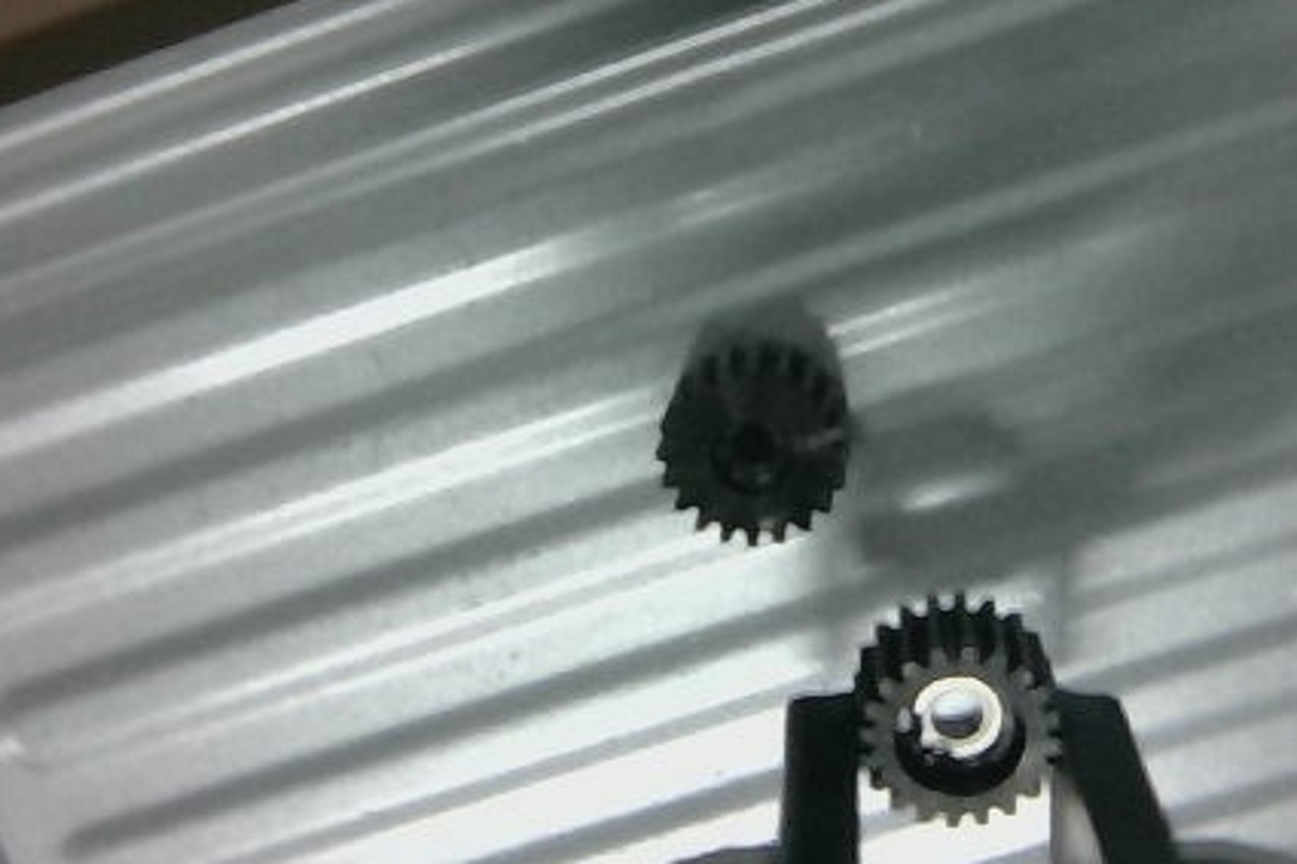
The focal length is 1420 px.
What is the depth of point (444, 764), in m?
0.17
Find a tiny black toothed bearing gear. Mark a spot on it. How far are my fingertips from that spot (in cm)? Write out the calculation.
Where the fingertips would meet: pixel (952, 789), depth ≈ 16.0 cm
Tiny black toothed bearing gear: pixel (953, 682), depth ≈ 14.7 cm
Forward = object depth - fingertip depth = 14.7 - 16.0 = -1.3 cm
Right of the fingertips ≈ -0.1 cm
Down from the fingertips ≈ -1.6 cm
Straight-line distance = √(forward² + right² + down²) = √((-1.3)² + (-0.1)² + (-1.6)²) = 2.1 cm
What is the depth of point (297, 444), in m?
0.17
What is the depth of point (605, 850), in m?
0.18
